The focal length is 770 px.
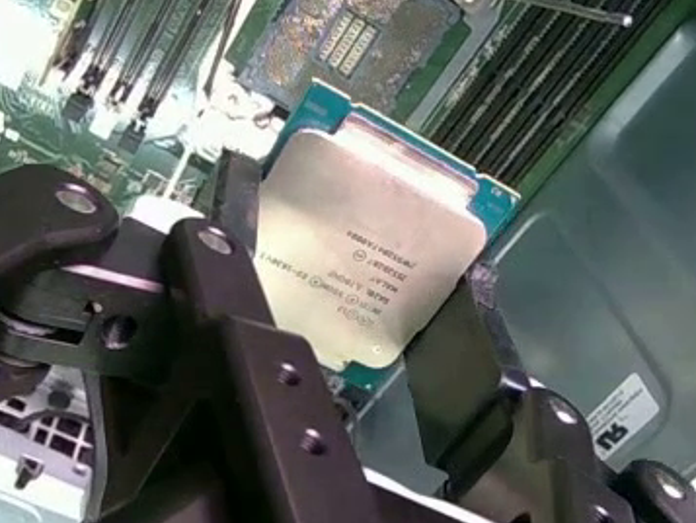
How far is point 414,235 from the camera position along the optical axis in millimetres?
146

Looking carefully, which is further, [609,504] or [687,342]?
[687,342]

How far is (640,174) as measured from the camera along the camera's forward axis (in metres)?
0.255

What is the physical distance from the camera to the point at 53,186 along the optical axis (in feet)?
0.336

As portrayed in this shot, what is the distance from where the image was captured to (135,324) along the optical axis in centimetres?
10.5

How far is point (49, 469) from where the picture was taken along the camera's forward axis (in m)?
0.244

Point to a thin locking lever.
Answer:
[566,10]

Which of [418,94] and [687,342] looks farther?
[418,94]

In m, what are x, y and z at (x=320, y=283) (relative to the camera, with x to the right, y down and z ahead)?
(-0.005, 0.004, 0.147)

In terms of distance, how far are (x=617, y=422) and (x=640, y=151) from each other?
0.099 metres

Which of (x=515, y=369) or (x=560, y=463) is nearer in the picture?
(x=560, y=463)

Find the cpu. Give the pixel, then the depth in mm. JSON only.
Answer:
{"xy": [371, 254], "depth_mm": 146}

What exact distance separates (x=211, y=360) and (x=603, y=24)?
0.733 ft

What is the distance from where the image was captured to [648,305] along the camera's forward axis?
0.221m

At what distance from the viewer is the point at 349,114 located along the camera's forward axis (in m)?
0.143

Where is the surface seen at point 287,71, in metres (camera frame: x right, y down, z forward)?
(-0.021, -0.064, 0.263)

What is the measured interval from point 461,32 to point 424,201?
0.139m

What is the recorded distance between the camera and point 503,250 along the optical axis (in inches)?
11.79

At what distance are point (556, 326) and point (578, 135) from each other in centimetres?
7.7
